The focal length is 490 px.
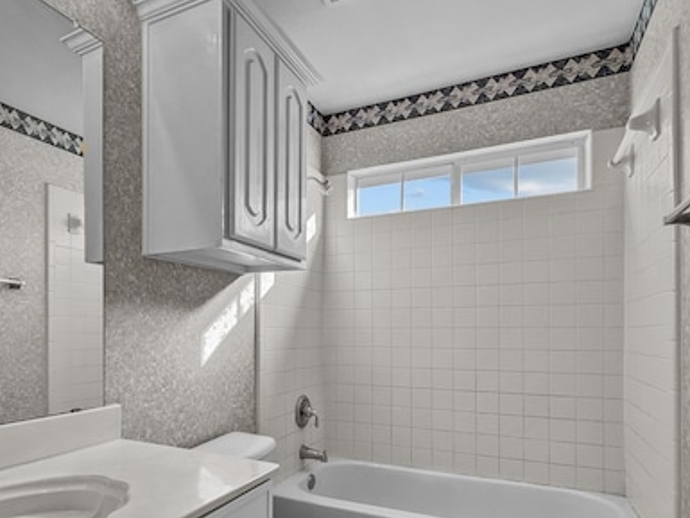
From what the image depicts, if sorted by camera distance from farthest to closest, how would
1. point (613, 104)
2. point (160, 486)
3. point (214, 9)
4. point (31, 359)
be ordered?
1. point (613, 104)
2. point (214, 9)
3. point (31, 359)
4. point (160, 486)

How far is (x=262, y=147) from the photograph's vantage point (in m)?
1.70

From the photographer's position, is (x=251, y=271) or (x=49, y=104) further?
(x=251, y=271)

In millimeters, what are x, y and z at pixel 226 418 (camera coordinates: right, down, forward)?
(-503, 675, 1956)

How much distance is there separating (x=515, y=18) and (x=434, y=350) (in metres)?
1.63

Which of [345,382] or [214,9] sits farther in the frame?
[345,382]

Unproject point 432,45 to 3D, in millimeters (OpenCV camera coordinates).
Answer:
(390, -1002, 2551)

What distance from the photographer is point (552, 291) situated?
8.80ft

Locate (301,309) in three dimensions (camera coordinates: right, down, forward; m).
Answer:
(-0.26, 0.30, 2.79)

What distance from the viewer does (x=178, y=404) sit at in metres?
1.65

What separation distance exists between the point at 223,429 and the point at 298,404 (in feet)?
2.34

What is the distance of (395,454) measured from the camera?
2.81 meters

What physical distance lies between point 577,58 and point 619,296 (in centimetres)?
121

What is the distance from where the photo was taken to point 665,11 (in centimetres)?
204

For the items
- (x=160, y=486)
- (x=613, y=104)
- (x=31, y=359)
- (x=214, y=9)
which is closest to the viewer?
(x=160, y=486)

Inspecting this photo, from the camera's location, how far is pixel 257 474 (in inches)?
42.3

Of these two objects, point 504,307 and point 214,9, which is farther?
point 504,307

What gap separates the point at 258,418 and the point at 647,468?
5.11 ft

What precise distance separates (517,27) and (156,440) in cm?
235

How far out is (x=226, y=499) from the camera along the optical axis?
36.5 inches

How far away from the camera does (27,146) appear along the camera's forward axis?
119 cm

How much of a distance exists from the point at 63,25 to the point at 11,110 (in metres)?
0.34

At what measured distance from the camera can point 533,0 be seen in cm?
230
